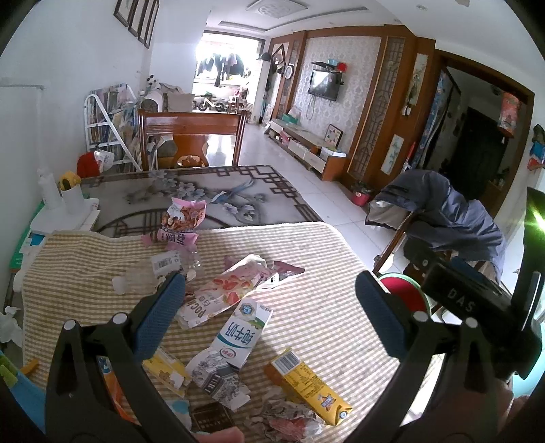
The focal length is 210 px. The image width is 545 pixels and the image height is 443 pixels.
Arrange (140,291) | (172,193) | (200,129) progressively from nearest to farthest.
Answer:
1. (140,291)
2. (172,193)
3. (200,129)

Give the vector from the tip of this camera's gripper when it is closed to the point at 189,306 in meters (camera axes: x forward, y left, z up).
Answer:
(0.129, 0.115, -0.095)

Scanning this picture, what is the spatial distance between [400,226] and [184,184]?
2.643 ft

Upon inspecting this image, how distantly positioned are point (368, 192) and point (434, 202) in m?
1.790

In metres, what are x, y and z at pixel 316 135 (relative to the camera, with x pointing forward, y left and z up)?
(3.230, -0.738, 1.282)

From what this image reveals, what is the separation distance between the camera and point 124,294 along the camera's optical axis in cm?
28.4

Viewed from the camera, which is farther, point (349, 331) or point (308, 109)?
point (308, 109)

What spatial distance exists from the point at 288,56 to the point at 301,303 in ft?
15.447

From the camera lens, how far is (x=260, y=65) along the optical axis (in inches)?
161.67

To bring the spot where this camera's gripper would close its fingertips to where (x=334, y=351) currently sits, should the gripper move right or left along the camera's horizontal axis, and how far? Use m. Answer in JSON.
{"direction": "right", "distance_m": 0.107}

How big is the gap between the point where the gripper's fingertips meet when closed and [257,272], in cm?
19.3

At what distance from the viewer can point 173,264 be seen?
306mm

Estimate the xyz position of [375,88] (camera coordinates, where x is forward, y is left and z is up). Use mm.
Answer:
(2020, -1294, 1552)

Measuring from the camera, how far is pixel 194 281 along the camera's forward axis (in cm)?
35.0

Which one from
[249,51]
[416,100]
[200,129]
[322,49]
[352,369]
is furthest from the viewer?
[249,51]

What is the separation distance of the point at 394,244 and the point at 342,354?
24.17 inches

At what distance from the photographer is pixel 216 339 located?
242 millimetres

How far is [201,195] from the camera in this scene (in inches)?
22.93

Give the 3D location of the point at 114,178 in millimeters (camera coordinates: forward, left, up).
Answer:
(561, 532, 119)

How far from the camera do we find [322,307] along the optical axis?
359 millimetres

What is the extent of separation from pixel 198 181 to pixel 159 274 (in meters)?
0.407

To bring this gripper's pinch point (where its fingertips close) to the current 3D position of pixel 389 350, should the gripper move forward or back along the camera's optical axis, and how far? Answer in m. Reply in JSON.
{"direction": "back", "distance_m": 0.065}

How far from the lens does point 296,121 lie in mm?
3613

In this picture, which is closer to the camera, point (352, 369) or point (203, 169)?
point (352, 369)

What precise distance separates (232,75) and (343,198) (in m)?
4.321

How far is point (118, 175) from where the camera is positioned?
0.580 meters
